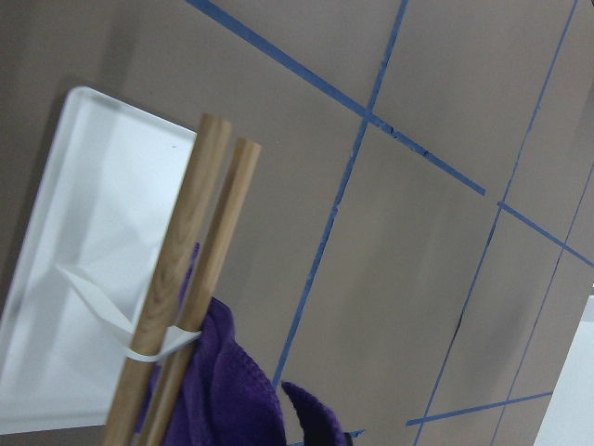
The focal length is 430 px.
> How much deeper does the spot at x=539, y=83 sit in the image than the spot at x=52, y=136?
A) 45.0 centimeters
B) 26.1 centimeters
A
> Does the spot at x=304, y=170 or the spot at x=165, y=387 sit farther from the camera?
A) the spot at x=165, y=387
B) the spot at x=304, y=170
B
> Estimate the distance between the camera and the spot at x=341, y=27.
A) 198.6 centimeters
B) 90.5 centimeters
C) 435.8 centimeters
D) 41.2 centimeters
D
